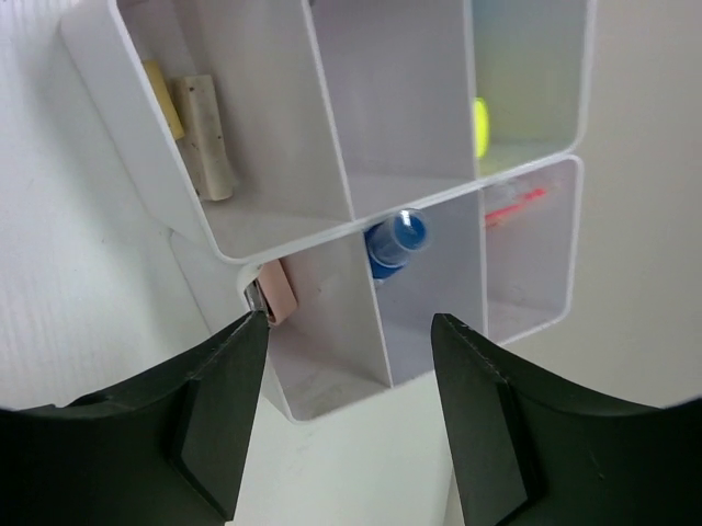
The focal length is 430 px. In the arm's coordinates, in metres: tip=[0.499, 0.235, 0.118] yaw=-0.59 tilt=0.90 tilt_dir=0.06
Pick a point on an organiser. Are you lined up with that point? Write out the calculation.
Organiser: at (329, 121)
Where the gripper would land if lowered vertically: (200, 250)
Gap right in the image ≈ 0.010 m
Gap up in the image ≈ 0.066 m
Image right, in the arm's axes = (cos(yaw), sin(yaw)) = (cos(-0.59), sin(-0.59)) = (0.831, -0.556)
Image up, in the arm's axes = (-sin(yaw), cos(yaw)) = (0.556, 0.831)
Move = gap right × image right + gap up × image up = 0.010 × (0.831, -0.556) + 0.066 × (0.556, 0.831) = (0.045, 0.049) m
Goal = tip + move = (0.499, 0.235) + (0.045, 0.049) = (0.544, 0.284) m
Distance to move = √(0.045² + 0.049²) = 0.067 m
Lined up (within 0.02 m)? 0.067 ≥ 0.02, so no
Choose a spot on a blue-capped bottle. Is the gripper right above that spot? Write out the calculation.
Blue-capped bottle: at (396, 241)
Where the gripper would land if lowered vertically: (200, 250)
Gap right in the image ≈ 0.027 m
Gap up in the image ≈ 0.022 m
Image right, in the arm's axes = (cos(yaw), sin(yaw)) = (cos(-0.59), sin(-0.59)) = (0.831, -0.556)
Image up, in the arm's axes = (-sin(yaw), cos(yaw)) = (0.556, 0.831)
Move = gap right × image right + gap up × image up = 0.027 × (0.831, -0.556) + 0.022 × (0.556, 0.831) = (0.035, 0.003) m
Goal = tip + move = (0.499, 0.235) + (0.035, 0.003) = (0.534, 0.238) m
Distance to move = √(0.035² + 0.003²) = 0.035 m
Lined up (within 0.02 m)? 0.035 ≥ 0.02, so no
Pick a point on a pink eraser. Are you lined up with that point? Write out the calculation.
Pink eraser: at (278, 292)
Where the gripper would land if lowered vertically: (200, 250)
Gap right in the image ≈ 0.028 m
Gap up in the image ≈ -0.024 m
Image right, in the arm's axes = (cos(yaw), sin(yaw)) = (cos(-0.59), sin(-0.59)) = (0.831, -0.556)
Image up, in the arm's axes = (-sin(yaw), cos(yaw)) = (0.556, 0.831)
Move = gap right × image right + gap up × image up = 0.028 × (0.831, -0.556) + (-0.024) × (0.556, 0.831) = (0.010, -0.036) m
Goal = tip + move = (0.499, 0.235) + (0.010, -0.036) = (0.509, 0.199) m
Distance to move = √(0.010² + (-0.036)²) = 0.037 m
Lined up (within 0.02 m)? 0.037 ≥ 0.02, so no
